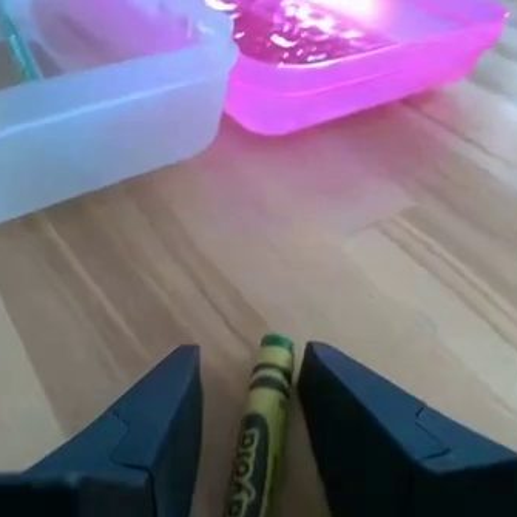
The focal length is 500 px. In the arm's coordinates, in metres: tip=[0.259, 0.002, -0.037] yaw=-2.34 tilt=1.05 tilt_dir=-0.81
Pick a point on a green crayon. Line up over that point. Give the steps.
Green crayon: at (261, 417)
Where the gripper would land: (251, 364)
Offset right in the image ≈ 0.000 m
Offset up in the image ≈ -0.014 m
Image right, in the arm's axes = (cos(yaw), sin(yaw)) = (cos(-2.34), sin(-2.34)) = (-0.696, -0.718)
Image up, in the arm's axes = (-sin(yaw), cos(yaw)) = (0.718, -0.696)
Move = offset right · image right + offset up · image up = 0.000 · (-0.696, -0.718) + (-0.014) · (0.718, -0.696) = (-0.010, 0.010) m
Goal = tip + move = (0.259, 0.002) + (-0.010, 0.010) = (0.249, 0.012) m
Length of the move = √((-0.010)² + 0.010²) = 0.014 m
Lined up before the move (within 0.02 m)? 0.014 < 0.02, so yes
